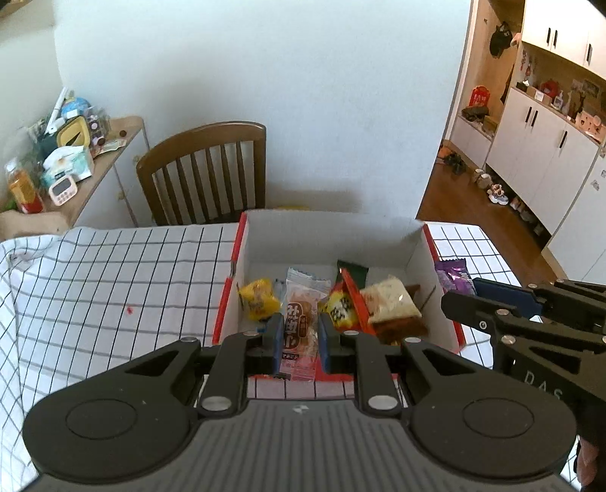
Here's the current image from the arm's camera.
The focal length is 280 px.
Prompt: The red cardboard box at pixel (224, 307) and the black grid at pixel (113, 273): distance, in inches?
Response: roughly 11.6 inches

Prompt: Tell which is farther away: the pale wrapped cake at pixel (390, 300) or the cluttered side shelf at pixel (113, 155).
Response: the cluttered side shelf

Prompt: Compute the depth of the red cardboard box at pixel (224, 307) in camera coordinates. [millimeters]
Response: roughly 295 millimeters

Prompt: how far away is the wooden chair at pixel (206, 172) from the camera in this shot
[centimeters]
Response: roughly 92.5 centimeters

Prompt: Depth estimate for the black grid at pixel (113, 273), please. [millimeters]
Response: roughly 437 millimeters

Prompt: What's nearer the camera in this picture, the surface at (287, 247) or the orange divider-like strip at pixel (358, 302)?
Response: the orange divider-like strip at pixel (358, 302)

